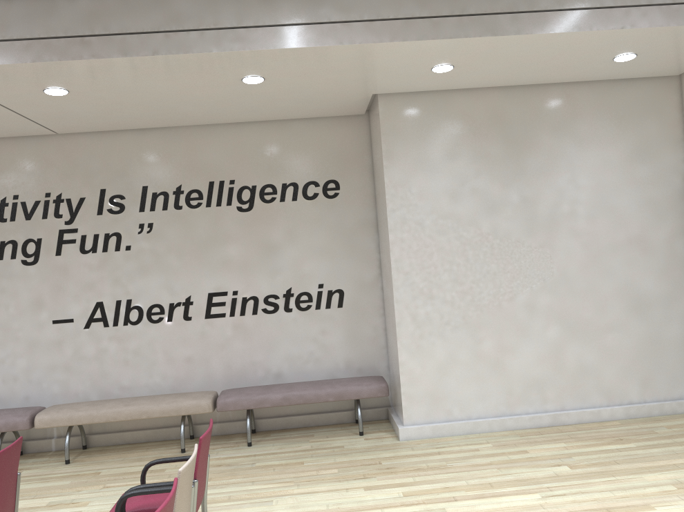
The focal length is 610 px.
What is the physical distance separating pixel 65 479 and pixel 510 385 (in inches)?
175

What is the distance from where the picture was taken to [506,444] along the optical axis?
578 centimetres

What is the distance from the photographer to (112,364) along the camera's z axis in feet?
22.6

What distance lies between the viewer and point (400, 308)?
245 inches

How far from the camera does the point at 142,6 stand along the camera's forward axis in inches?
180

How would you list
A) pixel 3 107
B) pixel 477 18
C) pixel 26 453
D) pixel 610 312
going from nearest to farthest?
pixel 477 18, pixel 3 107, pixel 610 312, pixel 26 453

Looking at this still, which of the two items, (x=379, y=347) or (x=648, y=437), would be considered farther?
(x=379, y=347)

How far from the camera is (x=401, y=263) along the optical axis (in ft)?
20.4

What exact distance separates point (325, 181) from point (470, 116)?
1.79 metres

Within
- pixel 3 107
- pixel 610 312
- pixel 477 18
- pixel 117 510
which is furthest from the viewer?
pixel 610 312

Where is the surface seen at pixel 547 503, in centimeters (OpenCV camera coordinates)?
(148, 179, 442)

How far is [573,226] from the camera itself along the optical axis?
249 inches

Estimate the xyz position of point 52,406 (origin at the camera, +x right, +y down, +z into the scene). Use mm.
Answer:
(-3115, 1615, 6598)

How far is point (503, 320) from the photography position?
6.28 m

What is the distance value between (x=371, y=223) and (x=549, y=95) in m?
2.34

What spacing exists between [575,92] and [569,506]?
161 inches

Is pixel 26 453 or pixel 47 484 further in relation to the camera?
pixel 26 453

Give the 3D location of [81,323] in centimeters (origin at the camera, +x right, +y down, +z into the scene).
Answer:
(-292, 75, 687)

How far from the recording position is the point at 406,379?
6215 millimetres

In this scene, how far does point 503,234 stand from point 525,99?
1.42m

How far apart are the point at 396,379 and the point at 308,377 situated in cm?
111

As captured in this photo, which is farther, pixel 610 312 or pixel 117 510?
pixel 610 312

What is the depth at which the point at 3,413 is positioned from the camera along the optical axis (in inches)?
251
